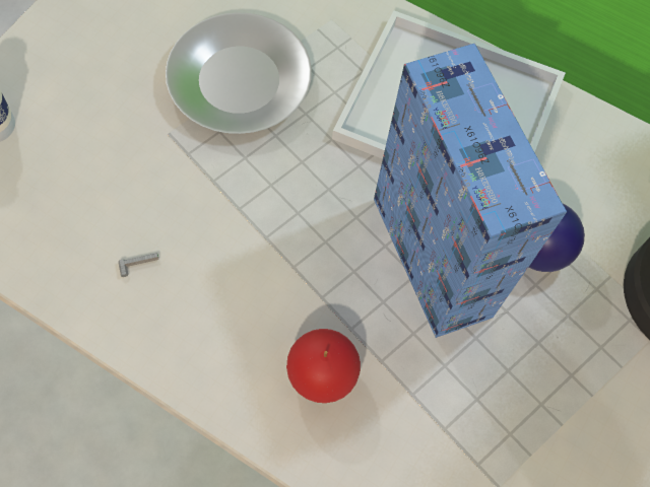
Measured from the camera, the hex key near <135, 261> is 819 millimetres away.
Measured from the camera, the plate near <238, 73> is 915 millimetres away.
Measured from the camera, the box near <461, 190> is 626 millimetres away.
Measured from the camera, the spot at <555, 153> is 899 millimetres away.
